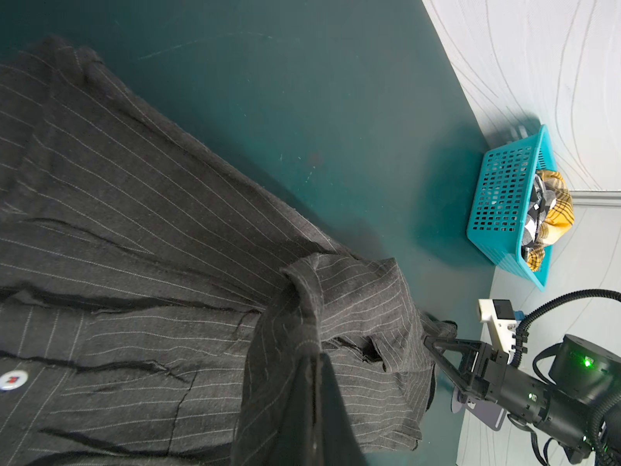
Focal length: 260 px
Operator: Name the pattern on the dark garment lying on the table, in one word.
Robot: Striped
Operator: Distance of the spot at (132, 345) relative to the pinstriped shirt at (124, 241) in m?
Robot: 0.069 m.
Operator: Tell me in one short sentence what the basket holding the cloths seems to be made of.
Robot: The basket seems to be made of plastic.
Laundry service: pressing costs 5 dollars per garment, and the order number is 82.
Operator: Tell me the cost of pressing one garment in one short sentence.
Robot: Pressing one garment costs 5 dollars.
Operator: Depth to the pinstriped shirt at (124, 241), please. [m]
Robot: 0.176 m.
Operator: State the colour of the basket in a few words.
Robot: Bright teal blue
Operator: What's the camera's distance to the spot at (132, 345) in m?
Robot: 0.186 m.
